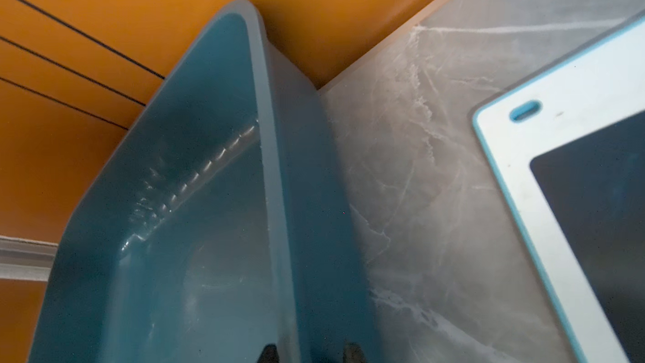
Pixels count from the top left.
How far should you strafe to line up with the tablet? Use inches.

That's 4.0 inches to the right.

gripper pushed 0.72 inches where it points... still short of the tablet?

Yes

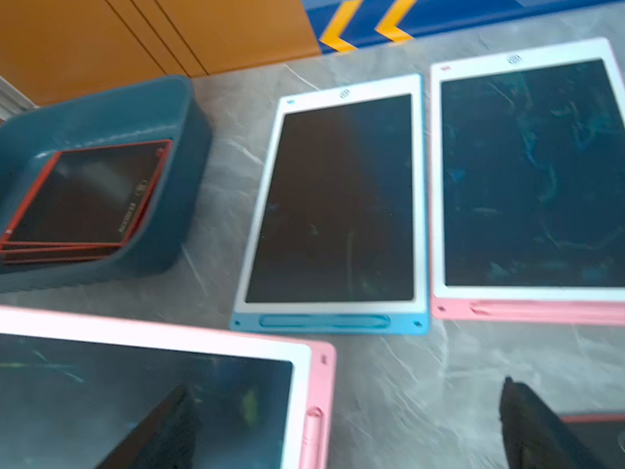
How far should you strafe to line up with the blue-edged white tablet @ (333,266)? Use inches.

That's 0.8 inches to the left.

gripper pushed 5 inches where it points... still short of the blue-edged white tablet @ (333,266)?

Yes

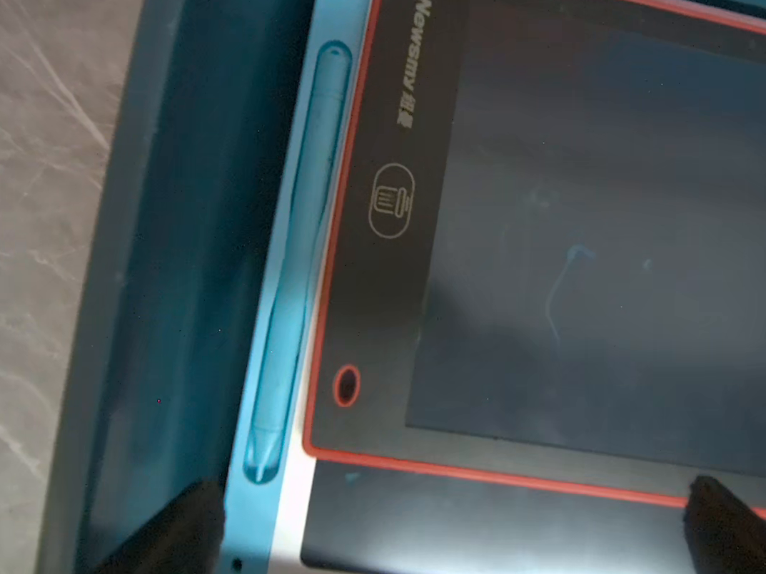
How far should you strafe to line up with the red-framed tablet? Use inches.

That's 2.8 inches to the right.

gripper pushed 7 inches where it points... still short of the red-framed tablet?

No

